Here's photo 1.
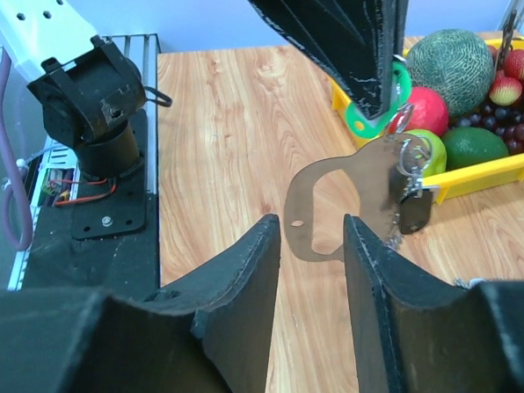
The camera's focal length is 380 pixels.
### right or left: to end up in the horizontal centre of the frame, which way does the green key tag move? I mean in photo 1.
Left

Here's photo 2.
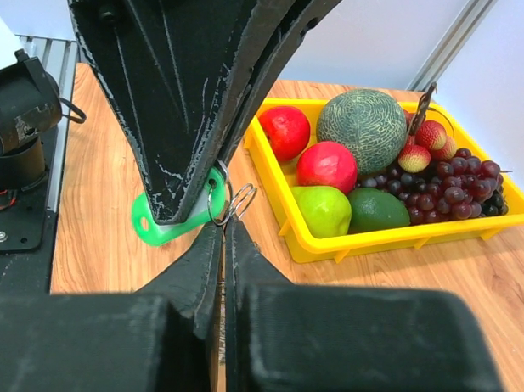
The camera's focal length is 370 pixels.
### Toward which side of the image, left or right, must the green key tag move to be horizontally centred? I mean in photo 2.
Right

